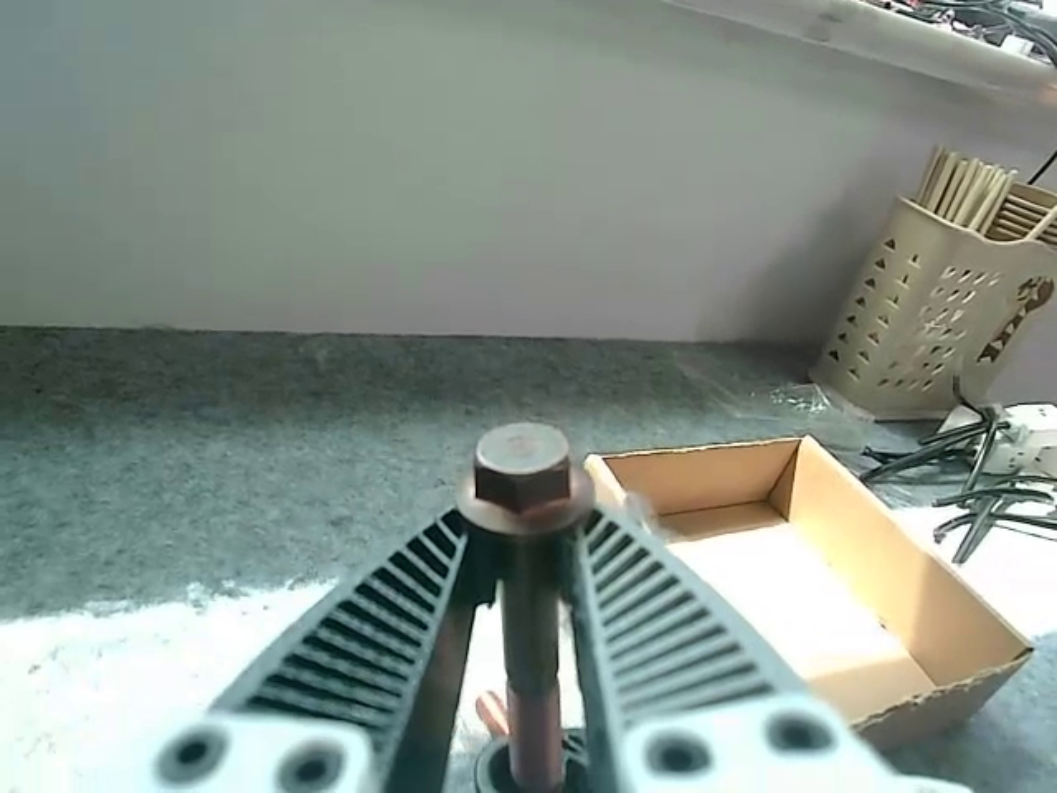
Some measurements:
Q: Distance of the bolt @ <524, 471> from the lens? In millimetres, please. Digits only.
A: 115
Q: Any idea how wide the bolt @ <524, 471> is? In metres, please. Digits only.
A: 0.015
